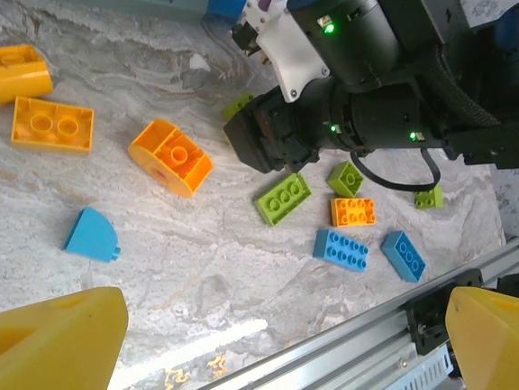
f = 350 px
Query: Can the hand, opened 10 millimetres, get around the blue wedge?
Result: no
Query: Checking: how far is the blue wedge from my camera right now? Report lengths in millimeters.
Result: 239 millimetres
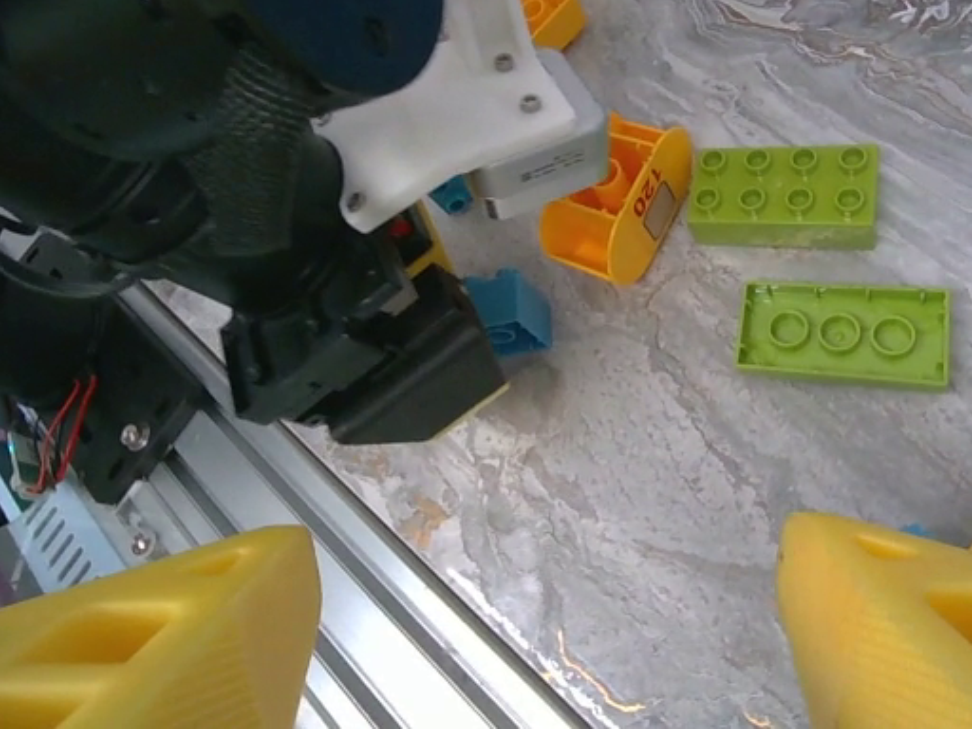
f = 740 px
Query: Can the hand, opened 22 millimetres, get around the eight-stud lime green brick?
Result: no
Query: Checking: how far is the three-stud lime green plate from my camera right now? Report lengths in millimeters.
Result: 241 millimetres
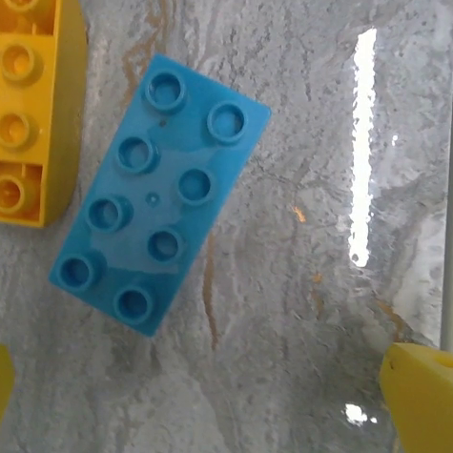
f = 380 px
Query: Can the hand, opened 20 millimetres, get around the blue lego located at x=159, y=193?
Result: no
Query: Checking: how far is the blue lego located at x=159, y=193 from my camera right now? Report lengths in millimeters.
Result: 91 millimetres
